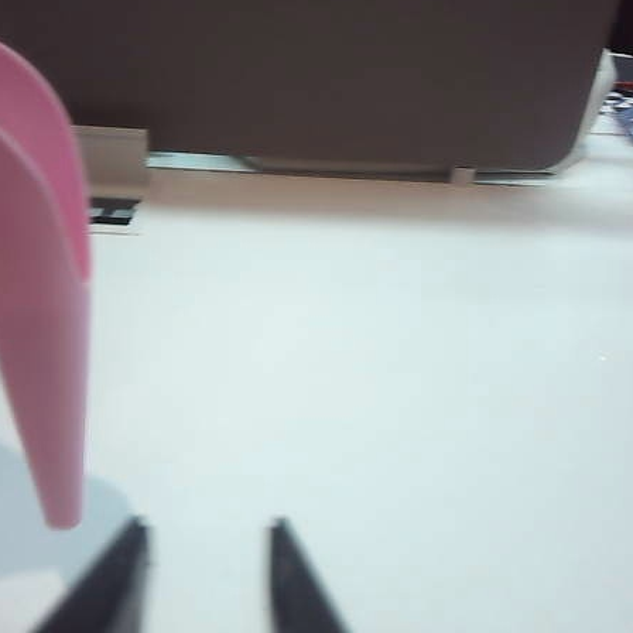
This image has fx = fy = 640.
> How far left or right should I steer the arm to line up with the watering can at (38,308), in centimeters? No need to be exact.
6cm left, approximately.
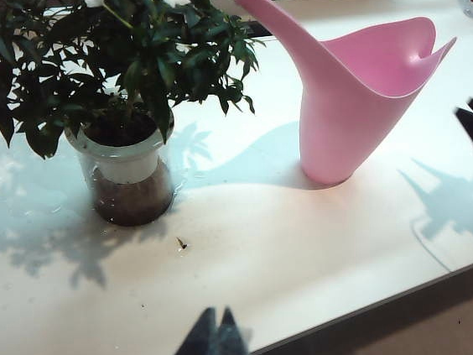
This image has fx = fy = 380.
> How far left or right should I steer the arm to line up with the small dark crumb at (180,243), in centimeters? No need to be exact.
9cm left, approximately.
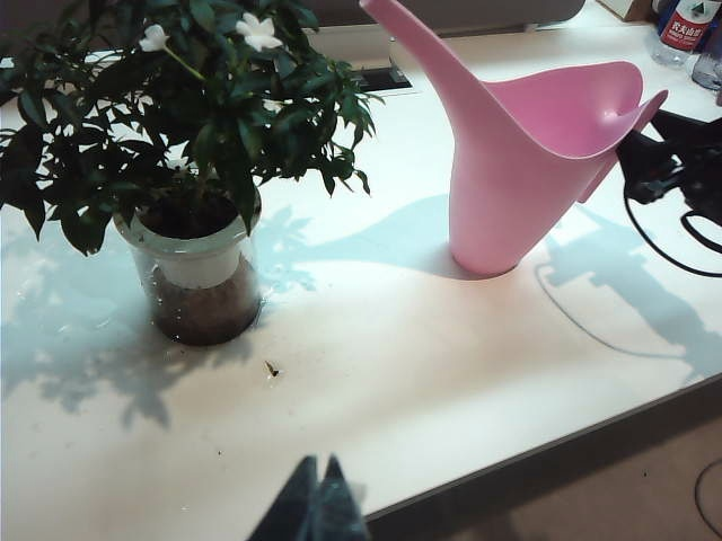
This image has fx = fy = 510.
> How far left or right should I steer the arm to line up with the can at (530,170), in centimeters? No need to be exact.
14cm right, approximately.
